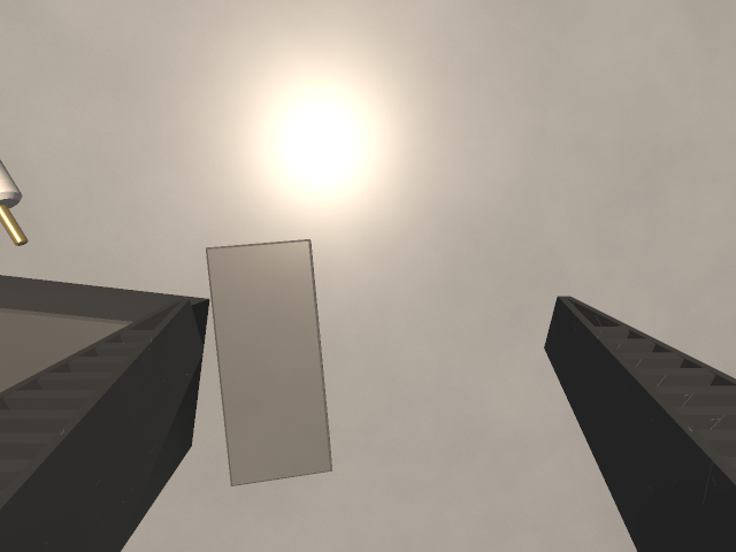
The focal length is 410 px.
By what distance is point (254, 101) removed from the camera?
0.176 m

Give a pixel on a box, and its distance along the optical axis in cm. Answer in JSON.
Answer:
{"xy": [269, 360], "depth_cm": 15.0}

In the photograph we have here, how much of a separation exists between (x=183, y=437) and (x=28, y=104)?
0.146 m

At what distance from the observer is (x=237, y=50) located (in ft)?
0.572

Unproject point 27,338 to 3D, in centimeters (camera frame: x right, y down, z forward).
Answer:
(-8.4, 1.5, 10.2)

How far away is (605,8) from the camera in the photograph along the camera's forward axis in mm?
194

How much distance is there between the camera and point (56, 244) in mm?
168

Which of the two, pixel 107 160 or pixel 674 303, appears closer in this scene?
pixel 107 160

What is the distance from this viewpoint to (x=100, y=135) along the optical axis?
16.9 cm

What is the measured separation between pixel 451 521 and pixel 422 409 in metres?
0.055

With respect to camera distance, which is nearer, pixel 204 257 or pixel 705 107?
pixel 204 257

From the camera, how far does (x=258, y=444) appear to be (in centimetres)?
15.0

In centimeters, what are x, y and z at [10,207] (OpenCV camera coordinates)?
(-14.1, -2.7, 16.3)

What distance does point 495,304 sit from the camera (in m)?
0.192

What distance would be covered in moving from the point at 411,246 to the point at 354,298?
0.113 ft

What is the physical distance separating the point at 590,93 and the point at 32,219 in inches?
9.84

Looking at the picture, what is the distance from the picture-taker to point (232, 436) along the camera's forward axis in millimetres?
149
